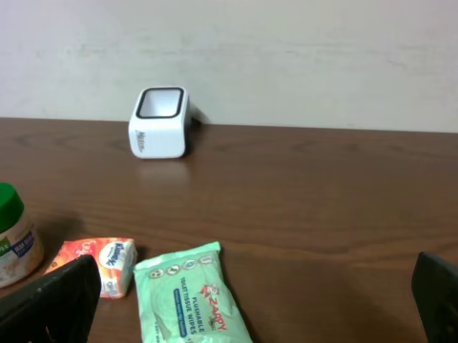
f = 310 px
[request] Relative to the photo, should the white barcode scanner be pushed down or up so it arrives at the small orange tissue pack?
[reply] Down
[request] camera-relative depth of the white barcode scanner versus the small orange tissue pack: farther or closer?
[reply] Farther
[request] right or left: the small orange tissue pack position relative to gripper in the photo?
[reply] Left
[request] State whether the gripper appears to the left or right of the white barcode scanner in the photo.
[reply] Right
